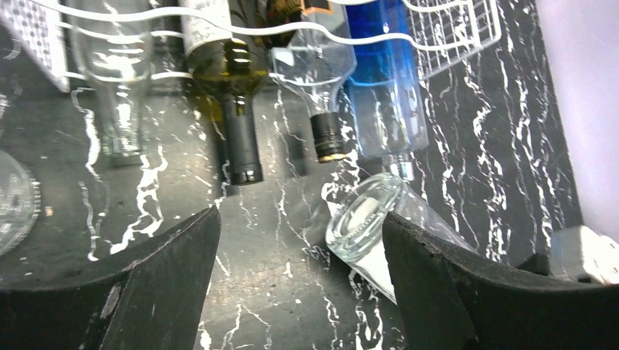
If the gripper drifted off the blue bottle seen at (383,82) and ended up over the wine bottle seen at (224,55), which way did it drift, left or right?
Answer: Left.
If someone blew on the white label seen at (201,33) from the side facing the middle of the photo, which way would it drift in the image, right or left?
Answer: Left.
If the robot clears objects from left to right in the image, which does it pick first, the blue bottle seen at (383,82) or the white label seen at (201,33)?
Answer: The white label.
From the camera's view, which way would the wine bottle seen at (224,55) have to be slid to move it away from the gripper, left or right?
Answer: Left.
